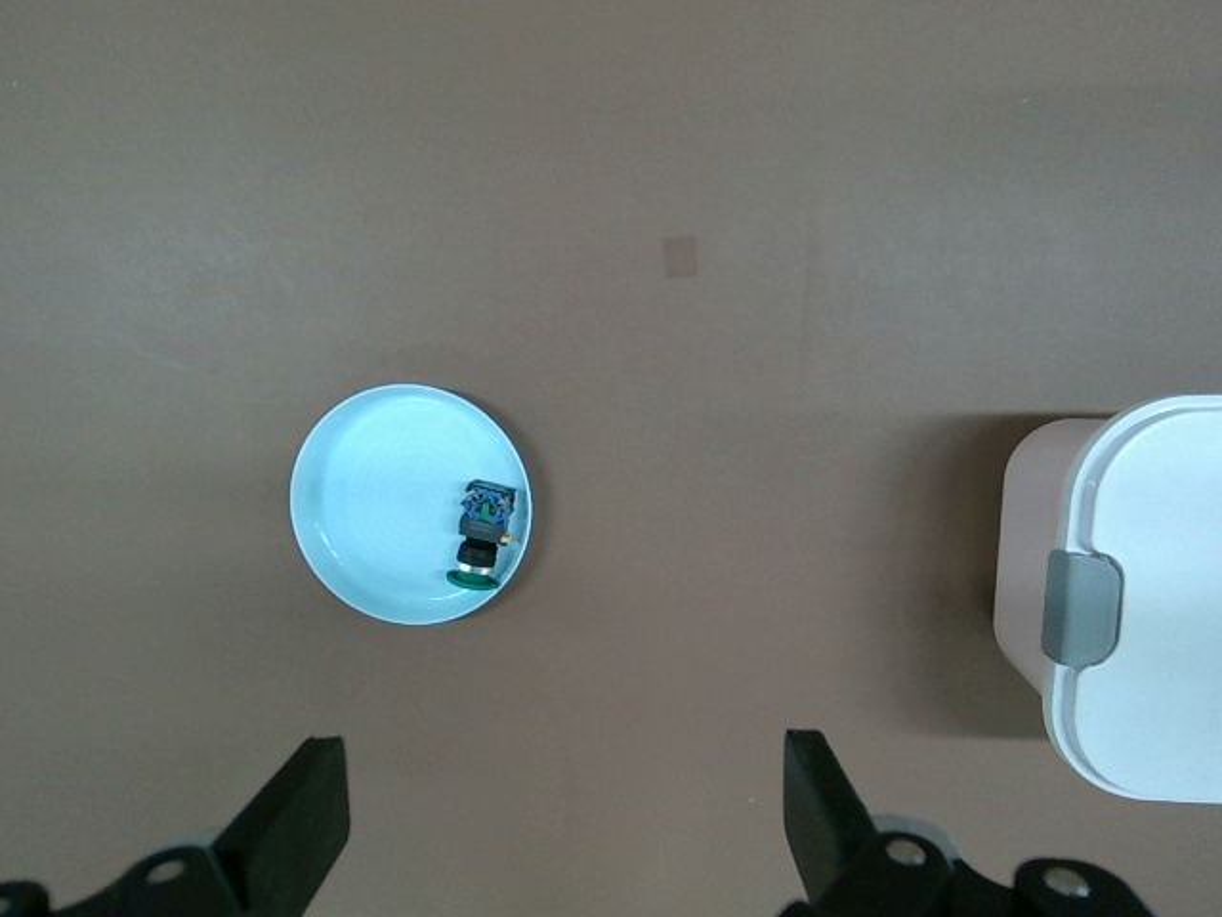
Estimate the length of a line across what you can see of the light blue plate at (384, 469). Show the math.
Physical size: about 18.3 cm
Edge pixels: (410, 384), (410, 623)
Apparent size = 623 - 384 = 239 px
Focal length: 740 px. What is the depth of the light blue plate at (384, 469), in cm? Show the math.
Depth = focal length * physical size / apparent size = 740 * 18.3 / 239 = 56.7 cm
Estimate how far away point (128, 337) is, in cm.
56.3
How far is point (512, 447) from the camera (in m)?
0.54
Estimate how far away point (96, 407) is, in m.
0.57
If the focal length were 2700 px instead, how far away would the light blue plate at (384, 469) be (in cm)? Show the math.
Depth = focal length * physical size / apparent size = 2700 * 18.3 / 239 = 206.7 cm
